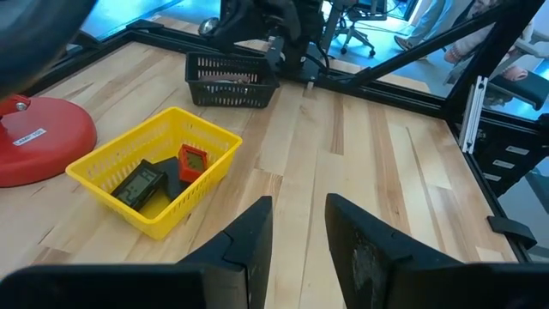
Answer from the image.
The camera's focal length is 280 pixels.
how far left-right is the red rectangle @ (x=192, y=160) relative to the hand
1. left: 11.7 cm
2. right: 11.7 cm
1. left: 11.7 cm

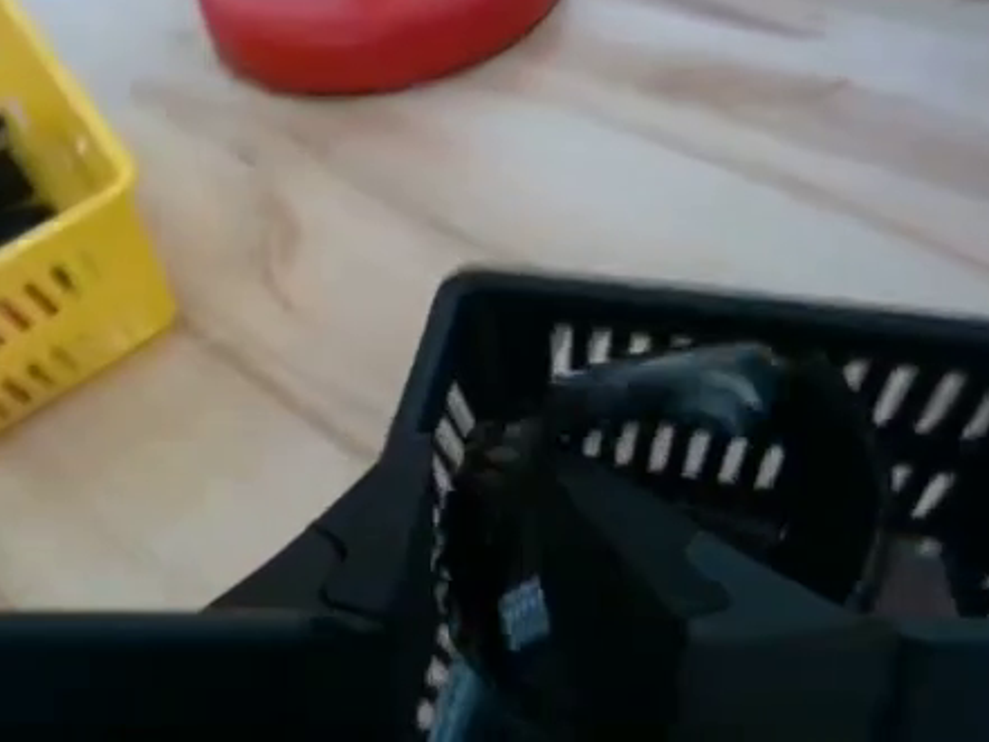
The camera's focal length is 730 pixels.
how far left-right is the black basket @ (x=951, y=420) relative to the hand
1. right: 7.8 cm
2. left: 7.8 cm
1. right: 7.8 cm

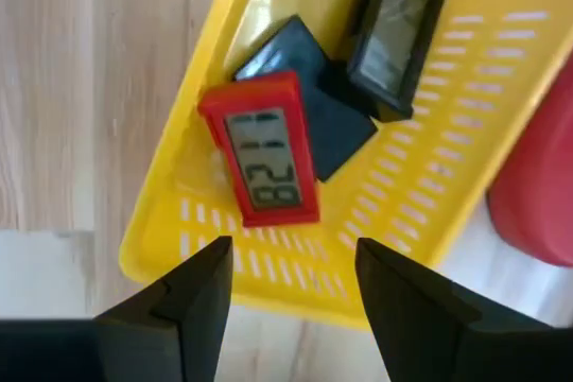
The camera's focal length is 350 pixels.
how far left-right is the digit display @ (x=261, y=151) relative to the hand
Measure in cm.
Left: 1.1 cm

